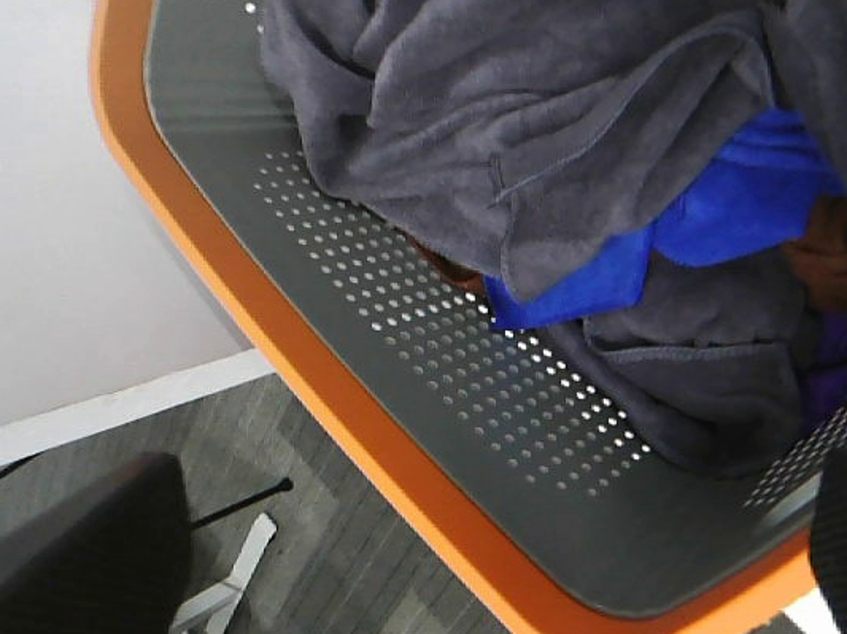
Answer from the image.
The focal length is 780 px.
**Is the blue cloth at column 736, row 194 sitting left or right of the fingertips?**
right

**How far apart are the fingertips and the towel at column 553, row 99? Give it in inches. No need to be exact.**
10 inches

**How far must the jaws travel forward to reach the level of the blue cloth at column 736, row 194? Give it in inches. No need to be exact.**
9 inches

